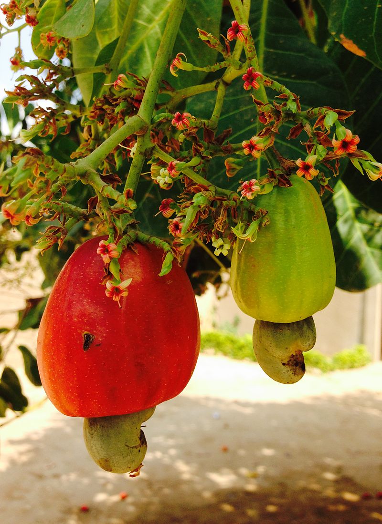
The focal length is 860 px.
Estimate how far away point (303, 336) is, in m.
0.387
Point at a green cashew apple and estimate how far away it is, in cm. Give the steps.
Position in the image: (286, 258)
Edge pixels: (271, 321), (303, 179)
Apparent span = √((303 − 271)² + (321 − 179)²) = 146 px
True span ≈ 6.3 cm
Distance from the camera = focal length × true span / apparent span = 860 × 6.3 / 146 = 37.1 cm
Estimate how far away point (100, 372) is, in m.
0.362
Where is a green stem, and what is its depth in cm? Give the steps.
Position in the image: (191, 174)
Edge pixels: (153, 149), (231, 195)
Apparent span = √((231 − 153)² + (195 − 149)²) = 91 px
True span ≈ 3.8 cm
Distance from the camera = focal length × true span / apparent span = 860 × 3.8 / 91 = 35.9 cm
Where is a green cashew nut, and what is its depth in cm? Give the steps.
Position in the image: (117, 440)
Edge pixels: (88, 451), (153, 412)
Apparent span = √((153 − 88)² + (451 − 412)²) = 76 px
True span ≈ 3.3 cm
Distance from the camera = focal length × true span / apparent span = 860 × 3.3 / 76 = 37.3 cm
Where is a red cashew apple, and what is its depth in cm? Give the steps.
Position in the image: (117, 347)
Edge pixels: (105, 468), (128, 247)
Apparent span = √((128 − 105)² + (468 − 247)²) = 222 px
True span ≈ 9.5 cm
Distance from the camera = focal length × true span / apparent span = 860 × 9.5 / 222 = 36.8 cm
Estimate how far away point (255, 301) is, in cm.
37.9
